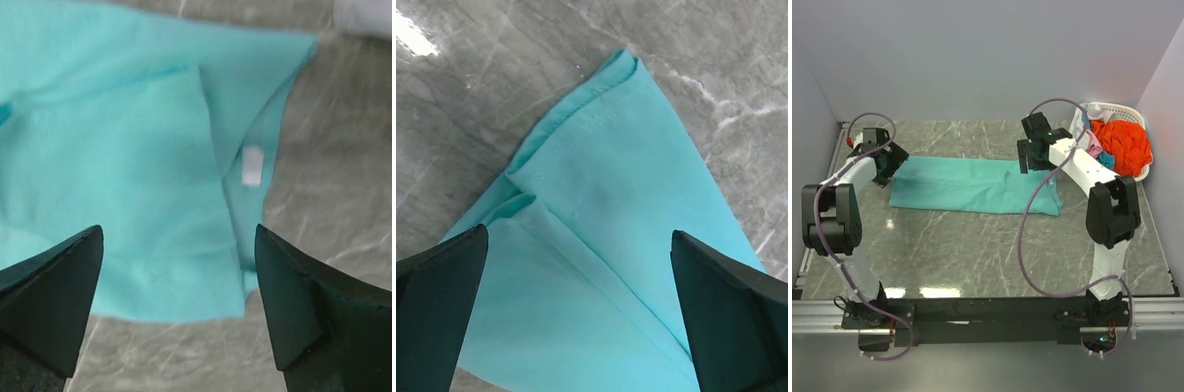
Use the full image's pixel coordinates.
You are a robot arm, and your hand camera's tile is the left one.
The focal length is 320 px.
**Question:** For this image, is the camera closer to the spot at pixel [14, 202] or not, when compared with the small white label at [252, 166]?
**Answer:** Yep.

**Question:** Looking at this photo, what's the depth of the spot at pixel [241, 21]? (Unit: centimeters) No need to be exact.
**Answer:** 21

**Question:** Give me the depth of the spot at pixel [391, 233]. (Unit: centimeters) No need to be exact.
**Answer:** 28

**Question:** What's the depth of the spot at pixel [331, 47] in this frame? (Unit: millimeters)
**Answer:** 221

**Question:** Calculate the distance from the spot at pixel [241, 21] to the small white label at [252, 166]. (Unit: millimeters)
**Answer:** 98

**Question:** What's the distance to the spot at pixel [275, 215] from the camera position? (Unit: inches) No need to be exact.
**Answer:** 10

